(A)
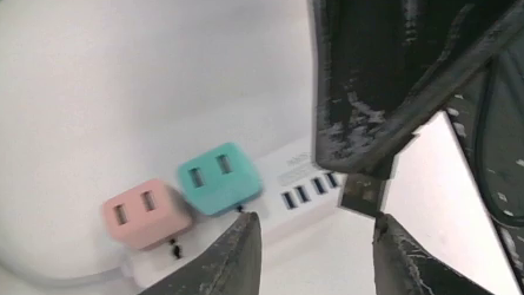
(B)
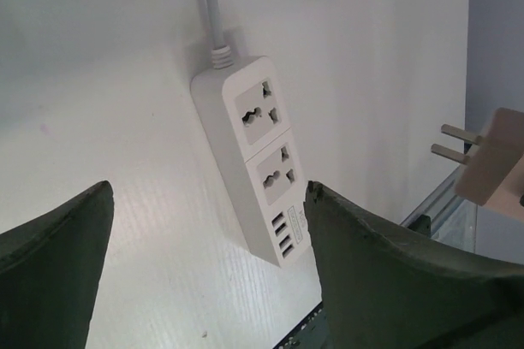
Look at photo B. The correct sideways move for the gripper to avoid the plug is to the left.
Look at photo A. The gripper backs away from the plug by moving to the right.
